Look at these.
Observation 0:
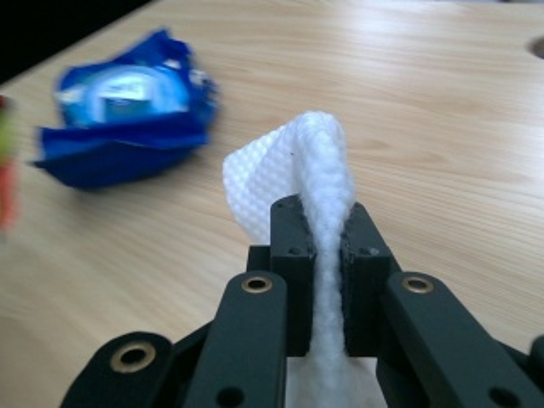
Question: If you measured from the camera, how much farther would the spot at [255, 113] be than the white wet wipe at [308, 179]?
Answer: 207 mm.

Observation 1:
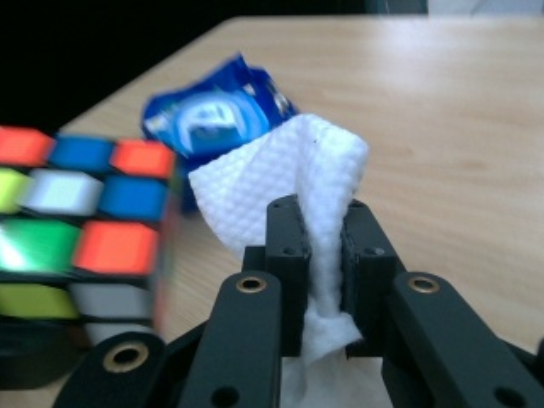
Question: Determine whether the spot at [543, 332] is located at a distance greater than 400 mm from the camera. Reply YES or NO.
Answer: NO.

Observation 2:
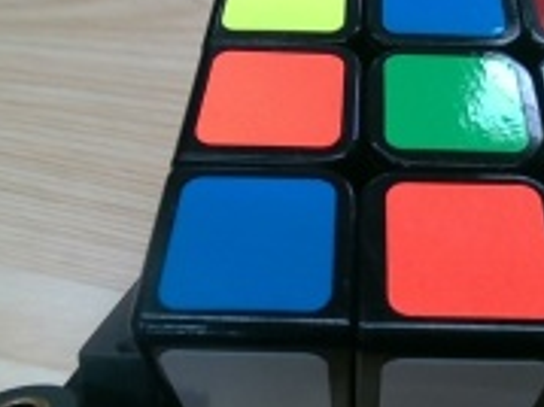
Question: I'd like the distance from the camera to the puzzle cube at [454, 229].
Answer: 60 mm.

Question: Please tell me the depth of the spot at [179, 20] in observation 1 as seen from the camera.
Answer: 1127 mm.

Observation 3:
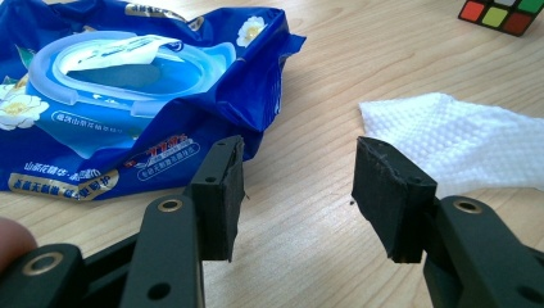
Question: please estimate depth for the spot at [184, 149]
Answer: 131 mm.

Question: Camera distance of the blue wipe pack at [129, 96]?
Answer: 144 mm.

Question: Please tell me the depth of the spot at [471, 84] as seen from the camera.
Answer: 206 mm.

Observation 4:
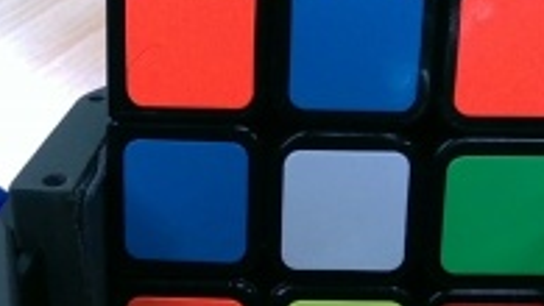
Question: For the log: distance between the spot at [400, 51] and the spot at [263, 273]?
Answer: 35 mm.

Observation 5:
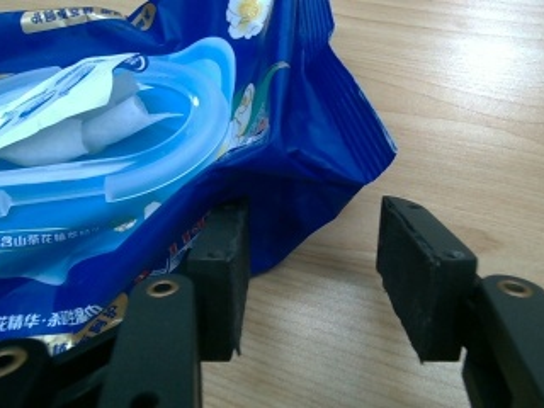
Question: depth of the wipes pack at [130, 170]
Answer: 130 mm.

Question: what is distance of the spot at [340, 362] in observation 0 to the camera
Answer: 80 mm.

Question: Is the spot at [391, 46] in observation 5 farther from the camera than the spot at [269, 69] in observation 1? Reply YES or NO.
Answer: NO.

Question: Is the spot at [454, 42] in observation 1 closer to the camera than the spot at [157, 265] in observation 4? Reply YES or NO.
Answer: NO.

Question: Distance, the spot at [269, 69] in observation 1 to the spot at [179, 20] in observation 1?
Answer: 833 mm.

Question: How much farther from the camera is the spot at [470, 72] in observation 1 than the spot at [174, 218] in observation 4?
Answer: 246 mm.

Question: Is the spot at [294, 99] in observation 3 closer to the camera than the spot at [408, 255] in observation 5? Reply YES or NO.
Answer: NO.

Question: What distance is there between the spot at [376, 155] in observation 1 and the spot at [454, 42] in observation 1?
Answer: 197 mm.

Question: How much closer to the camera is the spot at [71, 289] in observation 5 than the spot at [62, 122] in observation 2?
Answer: 83 mm.

